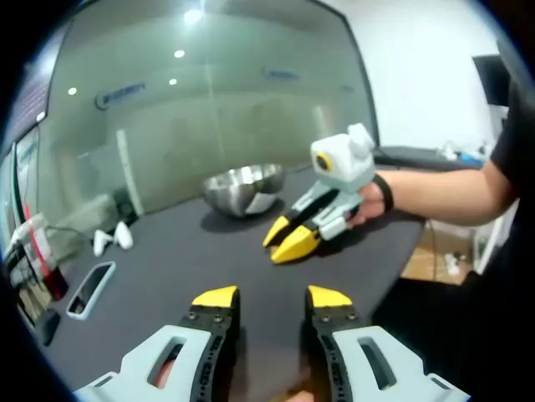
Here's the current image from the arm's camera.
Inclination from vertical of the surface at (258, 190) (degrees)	15°
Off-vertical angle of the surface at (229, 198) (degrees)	15°
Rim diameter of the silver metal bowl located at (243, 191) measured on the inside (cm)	18.7 cm
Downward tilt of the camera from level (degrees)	19°
